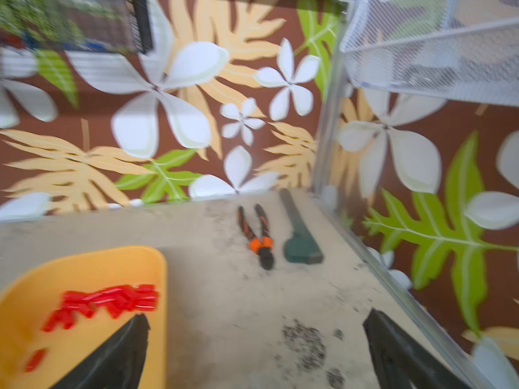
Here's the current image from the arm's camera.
From the tips of the fingers, how far forward along the approach axis is the yellow tray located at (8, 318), in millimeters?
89 millimetres.
Is the yellow tray to the gripper's left or to its right?
Left.
